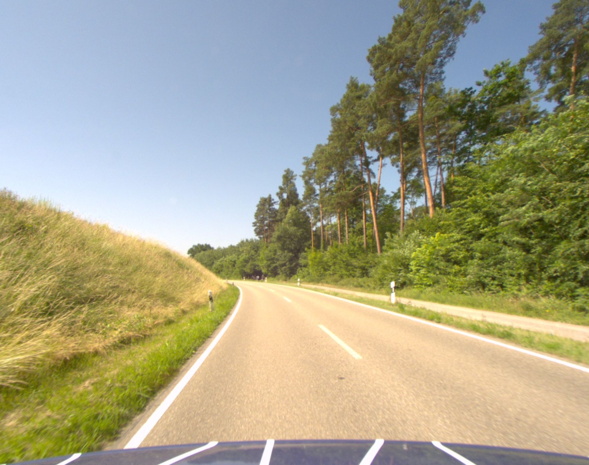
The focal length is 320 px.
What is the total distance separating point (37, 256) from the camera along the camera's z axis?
8.72 metres

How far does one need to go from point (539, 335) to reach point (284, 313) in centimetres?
894

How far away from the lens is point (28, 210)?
11.6m

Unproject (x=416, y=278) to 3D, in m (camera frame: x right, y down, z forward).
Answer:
(9.63, 3.79, 26.43)

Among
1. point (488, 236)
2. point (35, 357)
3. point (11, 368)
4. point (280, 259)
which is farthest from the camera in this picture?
point (280, 259)

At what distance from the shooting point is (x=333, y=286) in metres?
46.9

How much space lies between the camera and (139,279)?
1354 centimetres

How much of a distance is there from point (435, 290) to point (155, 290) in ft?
60.1

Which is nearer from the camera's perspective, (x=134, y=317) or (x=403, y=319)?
(x=134, y=317)

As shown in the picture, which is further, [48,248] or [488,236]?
[488,236]

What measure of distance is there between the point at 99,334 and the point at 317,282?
52774 mm

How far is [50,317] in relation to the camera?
7123mm

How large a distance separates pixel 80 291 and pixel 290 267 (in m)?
63.6

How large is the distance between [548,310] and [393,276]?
16.4 m

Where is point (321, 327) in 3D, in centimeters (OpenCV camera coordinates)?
(82, 302, 995)

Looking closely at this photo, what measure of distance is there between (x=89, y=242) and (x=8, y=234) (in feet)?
17.4

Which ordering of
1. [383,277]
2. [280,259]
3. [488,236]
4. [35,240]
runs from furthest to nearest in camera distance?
[280,259] > [383,277] > [488,236] > [35,240]

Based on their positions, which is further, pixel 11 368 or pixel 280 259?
pixel 280 259

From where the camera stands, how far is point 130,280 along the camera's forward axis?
12434 mm

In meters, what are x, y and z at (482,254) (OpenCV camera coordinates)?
(10.99, 1.42, 19.92)

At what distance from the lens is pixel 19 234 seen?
9.94m

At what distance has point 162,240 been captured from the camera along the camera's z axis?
29.5 meters

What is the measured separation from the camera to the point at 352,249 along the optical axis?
48567mm
